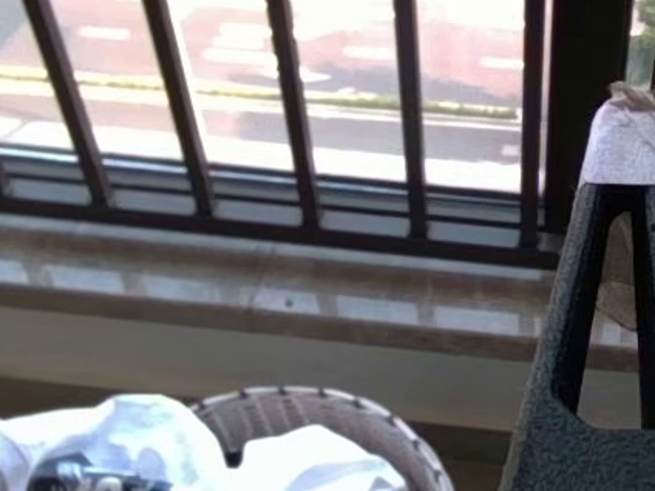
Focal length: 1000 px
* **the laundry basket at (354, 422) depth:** 40 inches.
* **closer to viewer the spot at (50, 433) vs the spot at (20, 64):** The spot at (50, 433).
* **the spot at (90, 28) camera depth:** 45 inches.
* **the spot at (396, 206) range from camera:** 47 inches.
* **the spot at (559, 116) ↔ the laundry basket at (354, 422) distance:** 14 inches.
